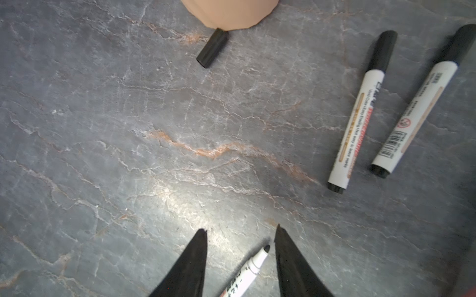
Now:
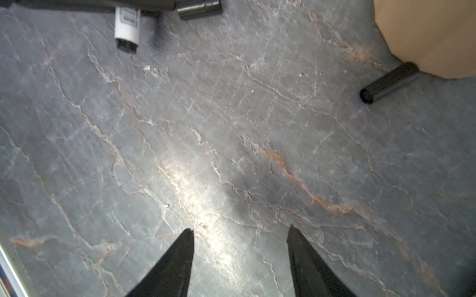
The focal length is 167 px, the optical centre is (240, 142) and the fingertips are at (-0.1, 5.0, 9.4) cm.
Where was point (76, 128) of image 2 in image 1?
[17, 177]
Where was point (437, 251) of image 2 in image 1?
[296, 150]
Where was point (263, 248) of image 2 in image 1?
[174, 206]
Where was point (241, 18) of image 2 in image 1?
[106, 49]
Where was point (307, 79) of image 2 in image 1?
[163, 70]
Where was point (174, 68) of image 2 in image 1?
[72, 103]
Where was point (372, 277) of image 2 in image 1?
[259, 192]
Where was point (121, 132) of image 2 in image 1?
[49, 165]
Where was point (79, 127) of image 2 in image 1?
[19, 176]
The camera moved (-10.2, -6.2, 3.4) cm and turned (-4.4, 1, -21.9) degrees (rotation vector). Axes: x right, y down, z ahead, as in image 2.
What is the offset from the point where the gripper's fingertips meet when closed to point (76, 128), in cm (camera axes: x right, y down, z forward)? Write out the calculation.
Match in image 1: (17, 177)
Lens distortion: small
Corrected for the turn = (17, 177) rotated by (4.4, -1, 21.9) degrees = (13, 76)
Disparity in x = 13 - 76 = -63 px
Pixels from centre = 13 - 240 = -227 px
Depth = (focal length · move right - pixels from centre · move ahead) / disparity = (167 · (-10.2) - (-227) · 3.4) / (-63) = (-1703.4 - (-771.8)) / (-63) = -931.6 / (-63) = 14.8 cm
Right of the camera = (x - centre x) · depth / focal length = (76 - 240) · 14.8 / 167 = -14.5 cm
Down from the camera = (y - centre y) · depth / focal length = (128 - 142) · 14.8 / 167 = -1.2 cm
Offset = (right, down, depth) - fingertips = (-14.5, -1.2, 14.8) - (-0.1, 5.0, 9.4) = (-14.4, -6.2, 5.4) cm
Between the fingers? no
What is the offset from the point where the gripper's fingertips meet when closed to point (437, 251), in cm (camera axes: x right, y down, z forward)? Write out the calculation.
Match in image 1: (296, 150)
Lens distortion: small
Corrected for the turn = (296, 150) rotated by (4.4, -1, 21.9) degrees = (288, 157)
Disparity in x = 288 - 437 = -149 px
Pixels from centre = 288 - 240 = 48 px
Depth = (focal length · move right - pixels from centre · move ahead) / disparity = (167 · (-10.2) - 48 · 3.4) / (-149) = (-1703.4 - 163.2) / (-149) = -1866.6 / (-149) = 12.5 cm
Right of the camera ≈ 14.8 cm
Down from the camera ≈ 7.6 cm
Offset = (right, down, depth) - fingertips = (14.8, 7.6, 12.5) - (-0.1, 5.0, 9.4) = (14.9, 2.6, 3.1) cm
Between the fingers? no
